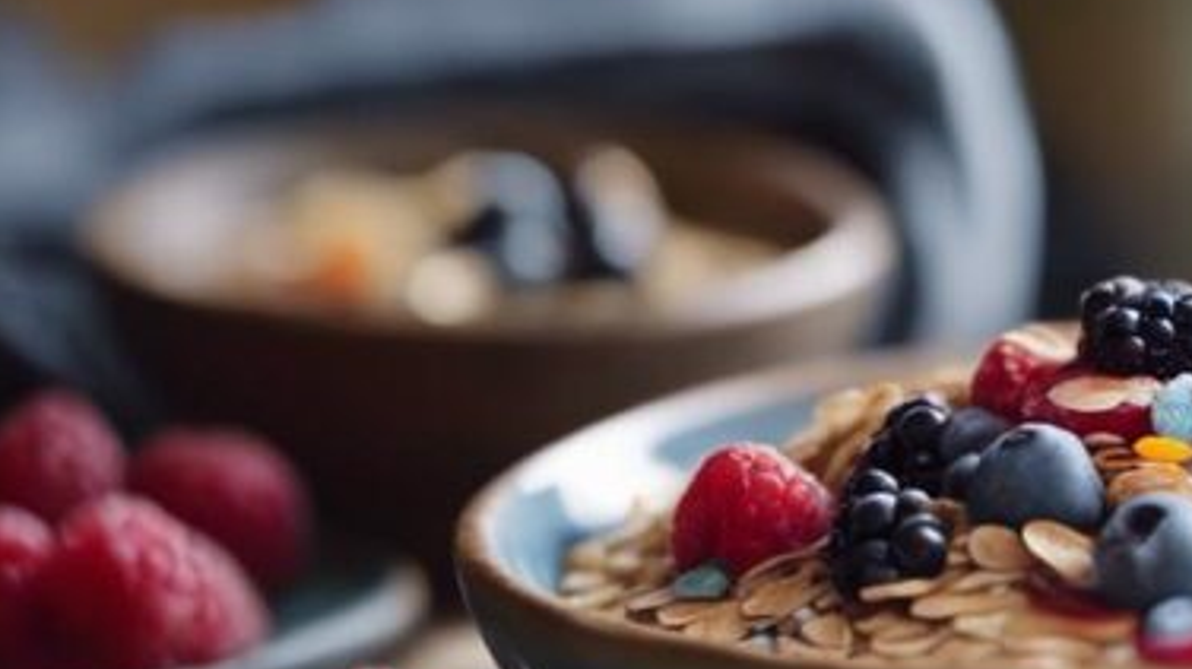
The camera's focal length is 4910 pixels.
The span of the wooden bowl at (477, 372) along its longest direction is 4.8 inches.
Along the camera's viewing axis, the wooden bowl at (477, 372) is 29.6 inches out.
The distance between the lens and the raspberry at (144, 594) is 26.7 inches.
